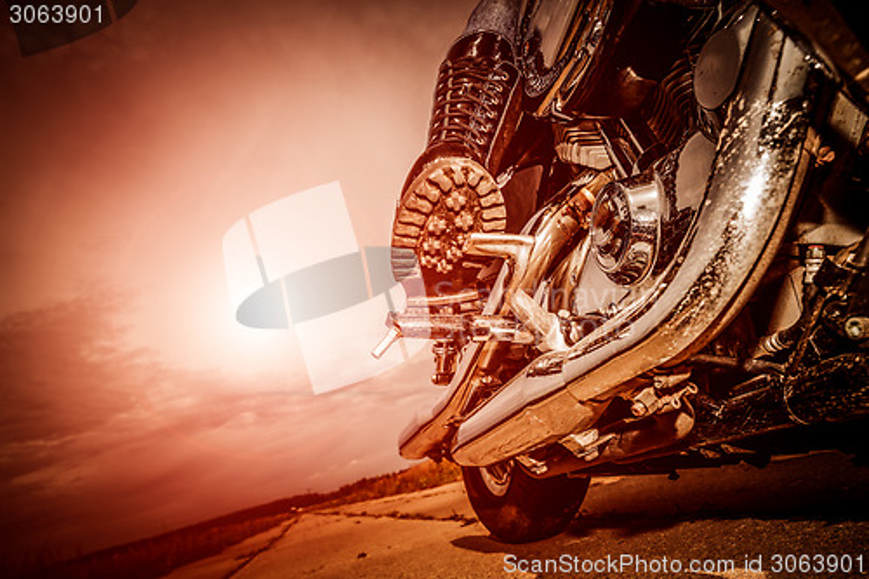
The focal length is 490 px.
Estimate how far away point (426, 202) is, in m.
0.84
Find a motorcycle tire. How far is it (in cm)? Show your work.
Position in the image: (522, 501)
Edge pixels: (468, 492), (577, 510)
Apparent size = √((577 - 468)² + (510 - 492)²) = 110 px
Actual size ≈ 24.1 cm
Depth = focal length · actual size / apparent size = 490 · 24.1 / 110 = 107.4 cm
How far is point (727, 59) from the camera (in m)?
0.48
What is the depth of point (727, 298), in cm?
46.8
